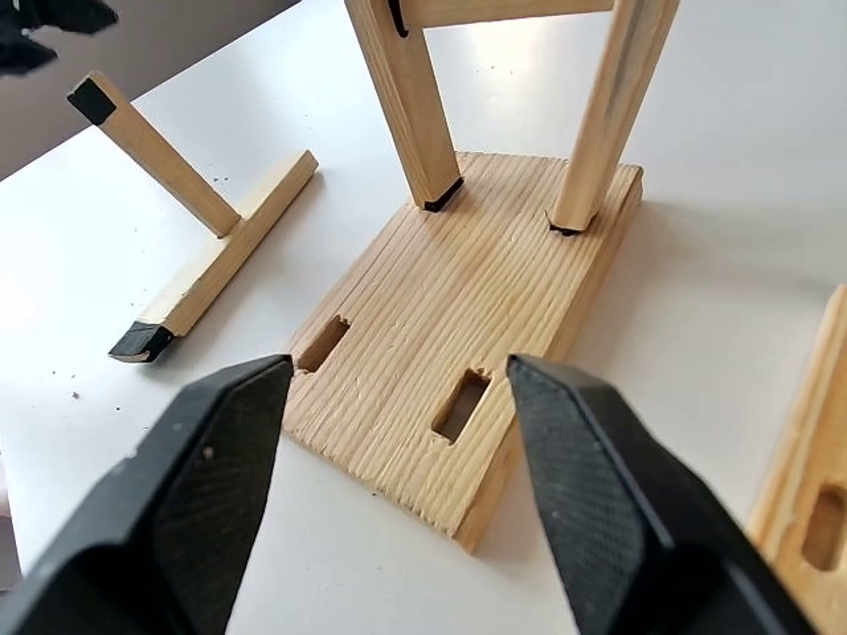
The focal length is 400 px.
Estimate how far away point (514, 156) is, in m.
0.264
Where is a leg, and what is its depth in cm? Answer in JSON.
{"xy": [639, 20], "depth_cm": 13.8}
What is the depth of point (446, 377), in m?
0.184
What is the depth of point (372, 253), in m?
0.249
